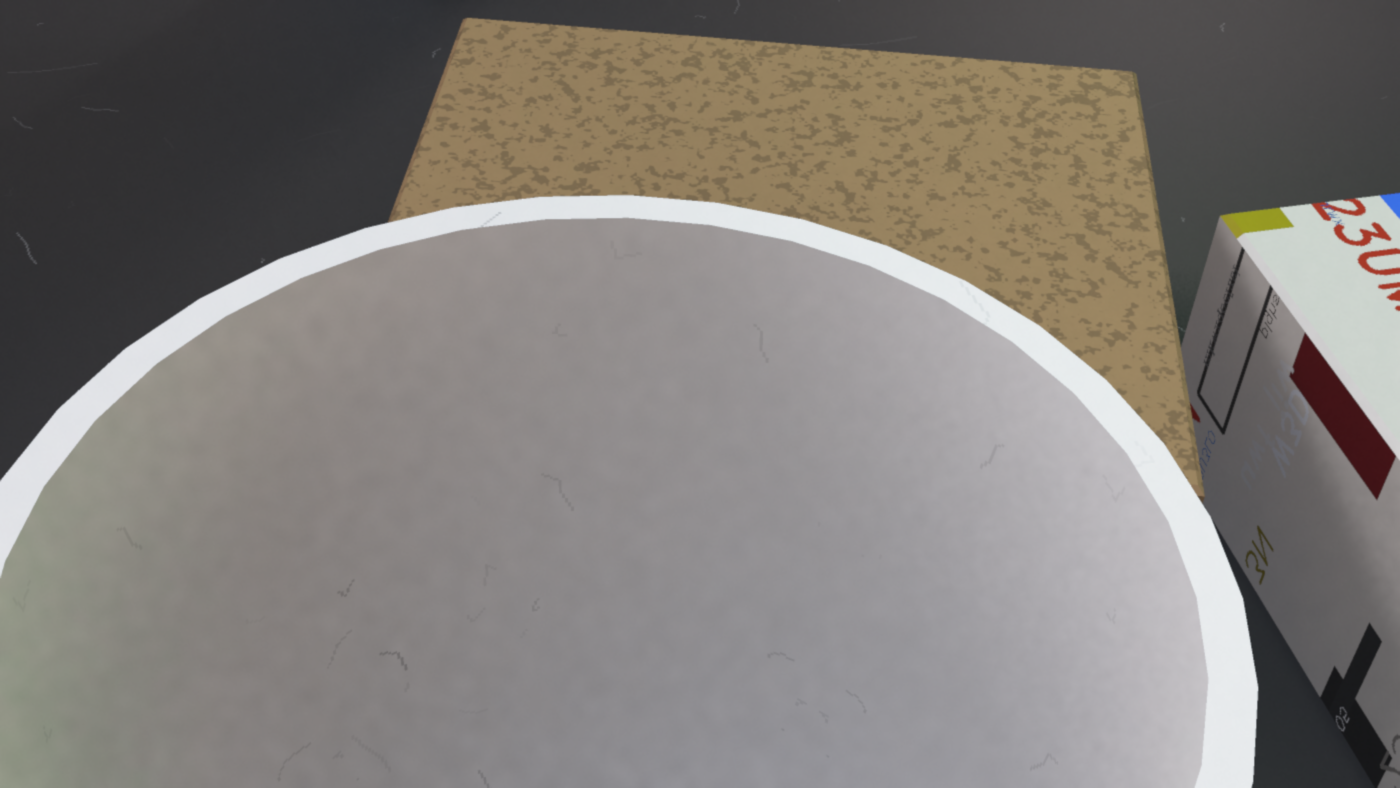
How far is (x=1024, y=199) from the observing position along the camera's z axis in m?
0.219

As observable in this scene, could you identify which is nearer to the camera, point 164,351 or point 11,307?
point 164,351

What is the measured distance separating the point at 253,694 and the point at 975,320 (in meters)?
0.067

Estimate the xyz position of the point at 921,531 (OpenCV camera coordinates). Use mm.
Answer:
(18, 11, 146)

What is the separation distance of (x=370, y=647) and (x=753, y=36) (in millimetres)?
207

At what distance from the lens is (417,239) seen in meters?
0.138

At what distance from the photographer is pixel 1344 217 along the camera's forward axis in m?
0.232

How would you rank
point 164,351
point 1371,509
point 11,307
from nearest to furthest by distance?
point 164,351 → point 1371,509 → point 11,307

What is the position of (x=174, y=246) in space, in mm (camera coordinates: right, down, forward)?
(-85, -24, 284)

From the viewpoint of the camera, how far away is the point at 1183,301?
28.3 centimetres

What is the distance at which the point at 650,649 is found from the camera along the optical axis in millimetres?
168

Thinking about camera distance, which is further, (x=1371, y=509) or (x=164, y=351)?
(x=1371, y=509)

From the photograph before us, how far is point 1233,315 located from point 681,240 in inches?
4.59

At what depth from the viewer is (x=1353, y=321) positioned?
216 mm

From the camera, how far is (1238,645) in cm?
11.1

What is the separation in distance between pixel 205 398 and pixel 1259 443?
0.149 metres

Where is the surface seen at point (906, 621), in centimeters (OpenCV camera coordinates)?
(1.8, 2.0, 15.1)

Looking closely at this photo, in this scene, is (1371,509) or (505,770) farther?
(1371,509)

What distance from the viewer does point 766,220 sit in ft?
0.463

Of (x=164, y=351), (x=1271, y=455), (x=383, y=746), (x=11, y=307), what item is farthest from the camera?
(x=11, y=307)

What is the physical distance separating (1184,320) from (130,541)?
194mm

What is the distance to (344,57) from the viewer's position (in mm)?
327

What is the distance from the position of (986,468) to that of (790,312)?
0.80 inches
